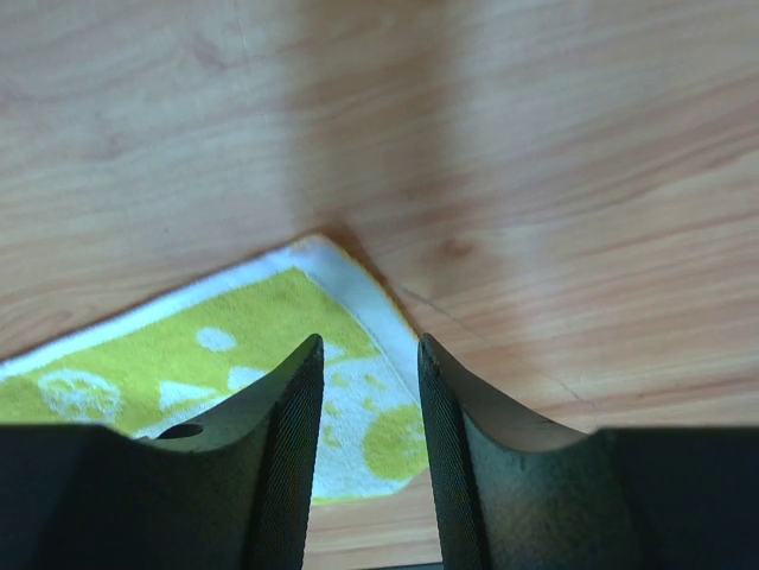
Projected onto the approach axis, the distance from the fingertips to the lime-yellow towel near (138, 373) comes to 10 millimeters.
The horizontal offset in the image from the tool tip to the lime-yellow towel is 94 millimeters left.
